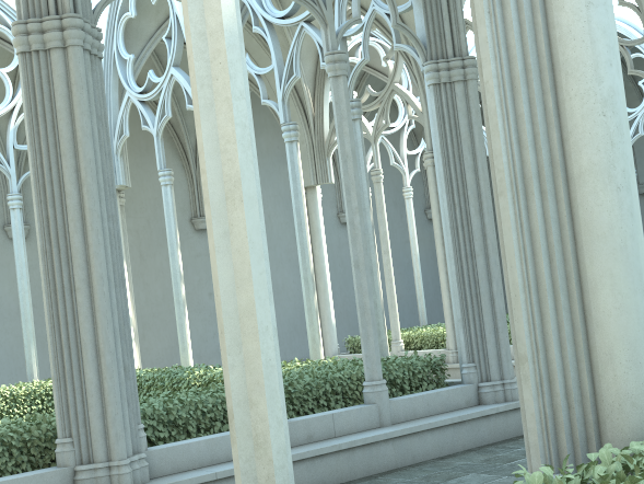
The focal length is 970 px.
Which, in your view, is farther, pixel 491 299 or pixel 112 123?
pixel 112 123

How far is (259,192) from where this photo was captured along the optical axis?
3.14 m

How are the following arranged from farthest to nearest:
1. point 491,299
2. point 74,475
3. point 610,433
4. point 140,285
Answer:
point 140,285 → point 491,299 → point 74,475 → point 610,433

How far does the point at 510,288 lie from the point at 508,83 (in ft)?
2.71

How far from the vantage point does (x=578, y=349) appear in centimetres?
389

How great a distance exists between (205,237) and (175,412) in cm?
1516

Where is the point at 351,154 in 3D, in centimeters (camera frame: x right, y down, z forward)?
(29, -85, 957)

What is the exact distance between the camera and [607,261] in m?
3.84

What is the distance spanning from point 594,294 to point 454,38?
719 centimetres

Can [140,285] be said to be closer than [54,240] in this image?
No

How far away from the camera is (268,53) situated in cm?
1936

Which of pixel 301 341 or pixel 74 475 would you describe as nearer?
pixel 74 475

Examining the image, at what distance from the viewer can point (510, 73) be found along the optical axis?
3.97 m

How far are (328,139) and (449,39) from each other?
9.05m

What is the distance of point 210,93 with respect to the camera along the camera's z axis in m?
3.05

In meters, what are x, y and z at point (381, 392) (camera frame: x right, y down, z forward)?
(0.57, 1.46, 9.38)

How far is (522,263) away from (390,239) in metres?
23.4

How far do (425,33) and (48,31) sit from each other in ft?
14.7

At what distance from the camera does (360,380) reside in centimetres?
985

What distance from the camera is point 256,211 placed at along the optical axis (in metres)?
3.04

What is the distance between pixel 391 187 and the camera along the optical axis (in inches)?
1085

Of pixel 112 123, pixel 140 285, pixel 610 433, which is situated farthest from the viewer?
pixel 140 285

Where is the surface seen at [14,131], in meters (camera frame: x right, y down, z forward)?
(-5.20, -1.86, 16.36)
